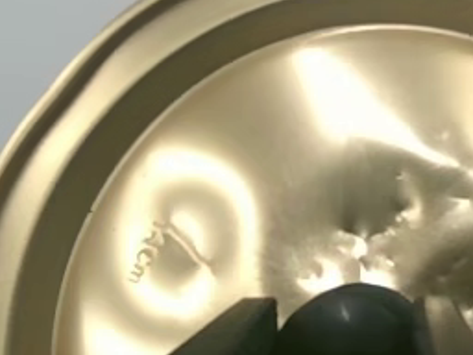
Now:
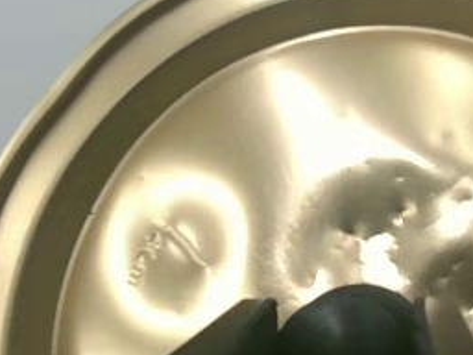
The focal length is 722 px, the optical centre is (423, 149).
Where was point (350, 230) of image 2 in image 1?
moved
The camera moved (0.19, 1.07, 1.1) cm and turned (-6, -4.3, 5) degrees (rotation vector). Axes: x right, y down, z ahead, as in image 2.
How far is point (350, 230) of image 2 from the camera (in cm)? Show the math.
Match in image 1: it moved, so can't triangulate
Depth by eye: about 14.2 cm
